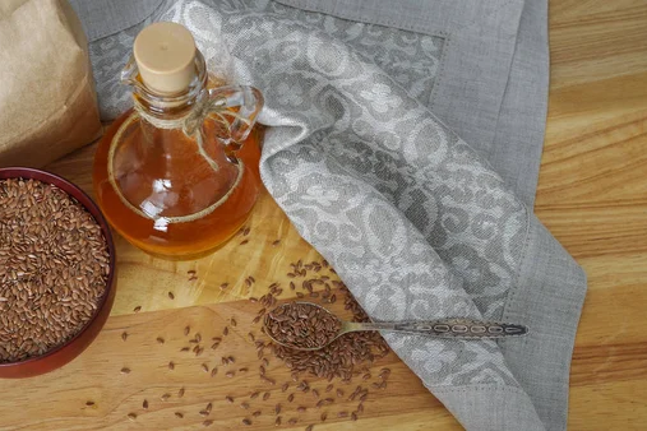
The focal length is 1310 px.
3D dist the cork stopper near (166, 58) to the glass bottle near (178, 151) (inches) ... 3
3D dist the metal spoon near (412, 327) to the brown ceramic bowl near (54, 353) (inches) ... 7
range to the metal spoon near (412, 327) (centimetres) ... 69
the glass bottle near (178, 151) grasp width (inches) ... 3
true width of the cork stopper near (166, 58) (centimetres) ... 3
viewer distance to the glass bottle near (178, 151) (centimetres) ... 67
